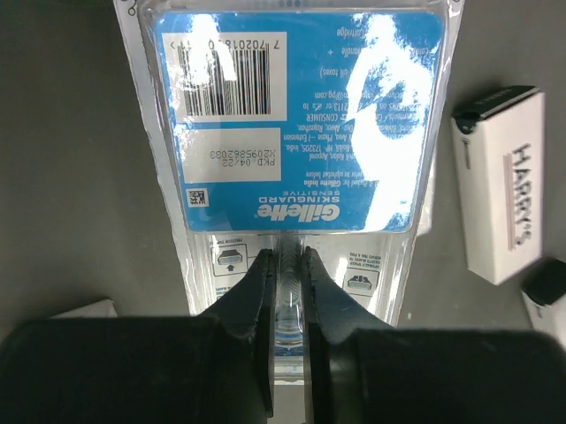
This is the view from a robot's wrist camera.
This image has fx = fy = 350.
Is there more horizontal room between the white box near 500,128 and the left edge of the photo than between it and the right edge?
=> yes
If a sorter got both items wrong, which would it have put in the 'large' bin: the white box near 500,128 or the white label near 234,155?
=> the white label
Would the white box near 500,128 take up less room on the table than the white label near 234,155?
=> no
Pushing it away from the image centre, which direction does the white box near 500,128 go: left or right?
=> right
